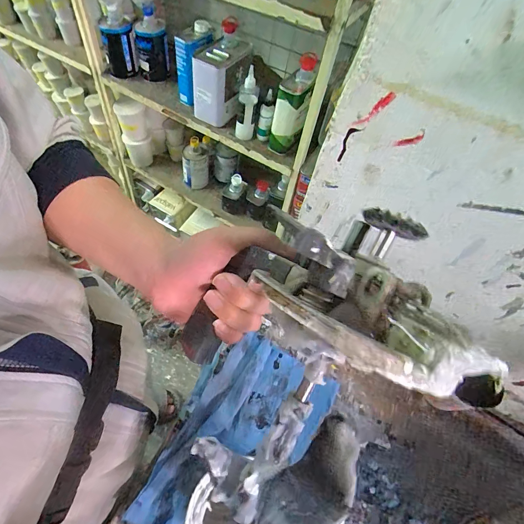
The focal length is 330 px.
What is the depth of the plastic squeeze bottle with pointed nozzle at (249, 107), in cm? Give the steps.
Edges: (252, 64), (242, 140)
True span ~ 19.8 cm
Span in the image = sqrt((252 - 242)**2 + (140 - 64)**2) = 77 px
Depth = focal length * true span / span in the image = 330 * 19.8 / 77 = 84.9 cm
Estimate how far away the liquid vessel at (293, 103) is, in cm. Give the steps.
Edges: (305, 52), (280, 153)
True span ~ 26.2 cm
Span in the image = sqrt((305 - 280)**2 + (153 - 52)**2) = 104 px
Depth = focal length * true span / span in the image = 330 * 26.2 / 104 = 83.1 cm
